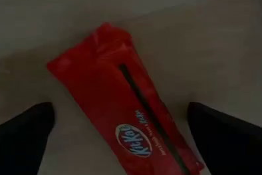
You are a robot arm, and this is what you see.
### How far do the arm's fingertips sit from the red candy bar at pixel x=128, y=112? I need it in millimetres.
Close to 16 mm.

